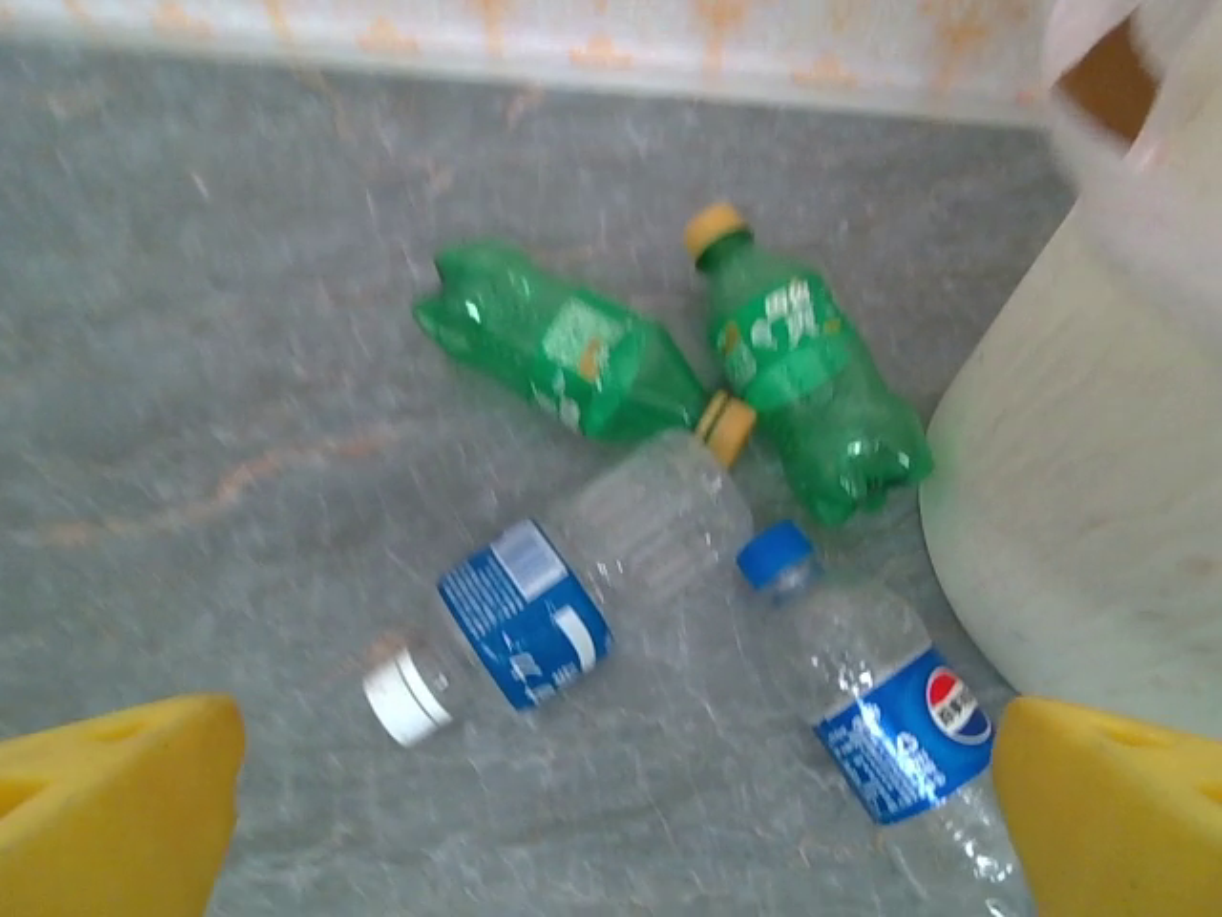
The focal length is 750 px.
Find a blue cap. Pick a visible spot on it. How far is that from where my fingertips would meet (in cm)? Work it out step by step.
Where the fingertips would meet: pixel (621, 733), depth ≈ 9.3 cm
Blue cap: pixel (774, 554), depth ≈ 30.3 cm
Forward = object depth − fingertip depth = 30.3 − 9.3 = 21.0 cm
Right of the fingertips ≈ 6.3 cm
Down from the fingertips ≈ 0.6 cm
Straight-line distance = √(forward² + right² + down²) = √(21.0² + 6.3² + 0.6²) = 21.9 cm
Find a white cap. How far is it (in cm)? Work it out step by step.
Location: (407, 700)
Edges: (380, 665), (426, 736)
Size in the image = √((426 − 380)² + (736 − 665)²) = 85 px
Actual size ≈ 3.2 cm
Depth = focal length × actual size ÷ size in the image = 750 × 3.2 ÷ 85 = 28.2 cm
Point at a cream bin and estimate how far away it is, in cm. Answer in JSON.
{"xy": [1108, 440], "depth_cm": 19.8}
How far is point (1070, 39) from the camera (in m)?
0.176
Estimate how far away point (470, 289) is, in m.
0.336
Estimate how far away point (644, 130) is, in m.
0.439
